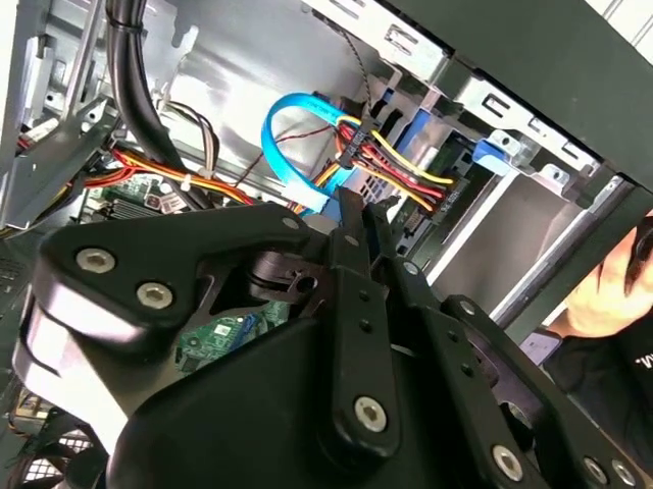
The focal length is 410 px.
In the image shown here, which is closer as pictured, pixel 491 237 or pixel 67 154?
pixel 67 154

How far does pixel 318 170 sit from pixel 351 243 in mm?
220

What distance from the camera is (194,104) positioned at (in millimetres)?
296

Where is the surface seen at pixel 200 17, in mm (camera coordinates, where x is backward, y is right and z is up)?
(-267, -83, 150)

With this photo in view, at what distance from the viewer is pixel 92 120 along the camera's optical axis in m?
0.246

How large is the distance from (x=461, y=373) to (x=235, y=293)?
0.058 m

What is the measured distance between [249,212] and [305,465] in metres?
0.066

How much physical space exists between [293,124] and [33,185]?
7.35 inches

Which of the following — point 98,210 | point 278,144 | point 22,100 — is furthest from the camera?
point 278,144

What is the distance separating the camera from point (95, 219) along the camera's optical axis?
0.287m

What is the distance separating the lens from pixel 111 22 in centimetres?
14.7

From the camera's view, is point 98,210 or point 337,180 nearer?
point 337,180

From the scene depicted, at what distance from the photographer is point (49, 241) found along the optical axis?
6.8 cm

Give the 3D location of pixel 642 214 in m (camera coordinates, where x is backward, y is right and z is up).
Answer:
(-0.192, 0.152, 0.013)

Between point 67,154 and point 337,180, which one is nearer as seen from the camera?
point 67,154

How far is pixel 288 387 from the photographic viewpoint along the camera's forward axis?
0.231 feet

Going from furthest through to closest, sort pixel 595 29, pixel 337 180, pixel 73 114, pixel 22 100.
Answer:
1. pixel 337 180
2. pixel 73 114
3. pixel 595 29
4. pixel 22 100

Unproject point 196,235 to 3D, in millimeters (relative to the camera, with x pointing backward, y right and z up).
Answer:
(-89, -28, 1)

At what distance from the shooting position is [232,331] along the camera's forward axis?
393 millimetres

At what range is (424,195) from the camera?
183mm

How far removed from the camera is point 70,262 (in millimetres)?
67

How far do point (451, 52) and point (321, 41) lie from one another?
0.169m

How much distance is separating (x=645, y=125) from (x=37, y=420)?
0.445 meters
